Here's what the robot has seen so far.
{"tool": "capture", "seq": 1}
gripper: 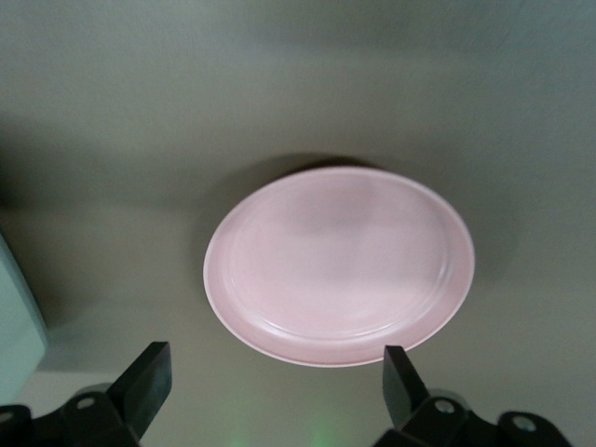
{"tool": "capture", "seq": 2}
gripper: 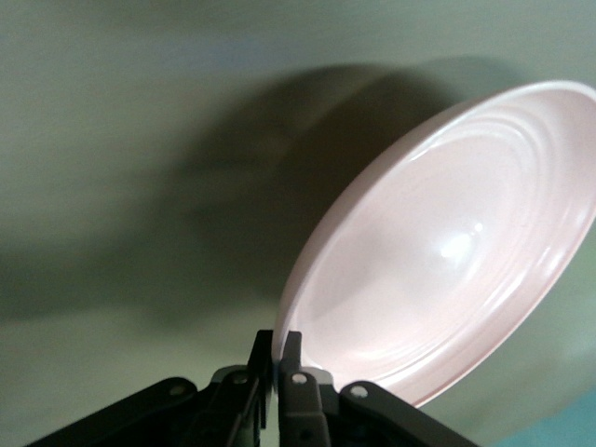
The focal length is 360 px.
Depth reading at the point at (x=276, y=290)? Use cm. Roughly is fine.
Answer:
It's about 23 centimetres away.
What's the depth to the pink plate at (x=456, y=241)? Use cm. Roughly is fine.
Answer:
Estimated at 20 centimetres.
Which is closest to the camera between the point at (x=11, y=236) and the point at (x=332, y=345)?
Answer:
That would be the point at (x=11, y=236).
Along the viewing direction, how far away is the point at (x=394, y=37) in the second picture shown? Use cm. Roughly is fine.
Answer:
16 centimetres or so.
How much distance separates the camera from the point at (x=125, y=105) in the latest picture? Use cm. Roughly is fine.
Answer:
Maybe 13 centimetres.
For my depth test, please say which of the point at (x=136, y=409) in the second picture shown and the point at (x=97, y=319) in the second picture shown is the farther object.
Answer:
It's the point at (x=97, y=319) in the second picture shown.
